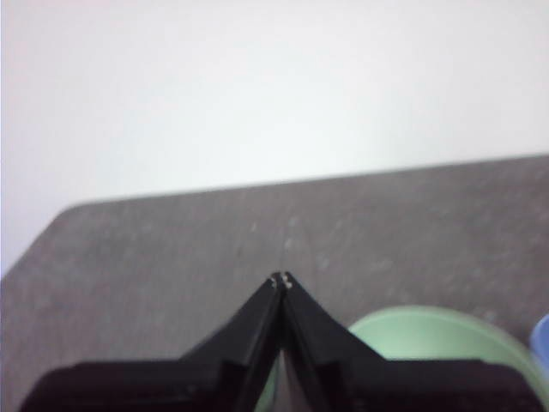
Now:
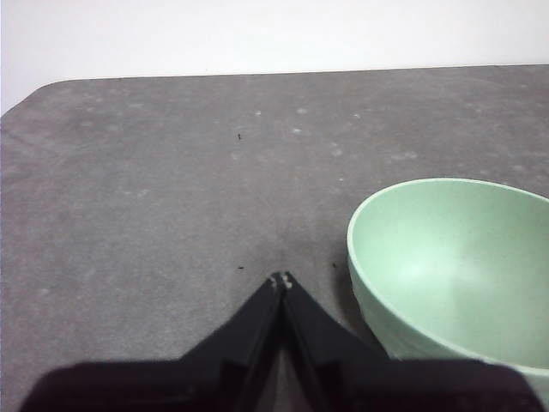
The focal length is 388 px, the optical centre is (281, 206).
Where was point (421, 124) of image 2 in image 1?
[394, 231]
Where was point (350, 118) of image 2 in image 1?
[333, 228]
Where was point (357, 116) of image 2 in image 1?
[340, 225]
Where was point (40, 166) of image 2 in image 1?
[69, 296]
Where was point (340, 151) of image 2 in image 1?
[325, 263]
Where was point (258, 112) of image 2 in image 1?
[254, 227]
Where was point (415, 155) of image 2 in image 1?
[390, 264]
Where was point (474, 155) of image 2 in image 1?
[440, 261]
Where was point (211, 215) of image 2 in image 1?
hidden
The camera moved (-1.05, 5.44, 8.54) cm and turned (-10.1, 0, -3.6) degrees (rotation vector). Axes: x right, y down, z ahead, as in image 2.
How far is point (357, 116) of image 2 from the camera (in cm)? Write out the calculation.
Match in image 1: (340, 225)
Lens distortion: small
Without the rotation = (340, 225) rotated by (10.1, 0, 3.6) degrees = (341, 160)
Shift in y = 160 − 116 = 44 px
Pixels from centre = 160 − 206 = -46 px
Depth = (focal length × move down − pixels from centre × move ahead) ÷ shift = (388 × 5.44 − (-46) × 8.54) ÷ 44 = (2110.72 − (-392.84)) ÷ 44 = 2503.56 ÷ 44 = 56.9 cm
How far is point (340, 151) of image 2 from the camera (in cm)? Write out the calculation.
Match in image 1: (325, 263)
Lens distortion: small
Without the rotation = (325, 263) rotated by (10.1, 0, 3.6) degrees = (323, 197)
Shift in y = 197 − 151 = 46 px
Pixels from centre = 197 − 206 = -9 px
Depth = (focal length × move down − pixels from centre × move ahead) ÷ shift = (388 × 5.44 − (-9) × 8.54) ÷ 46 = (2110.72 − (-76.86)) ÷ 46 = 2187.58 ÷ 46 = 47.6 cm
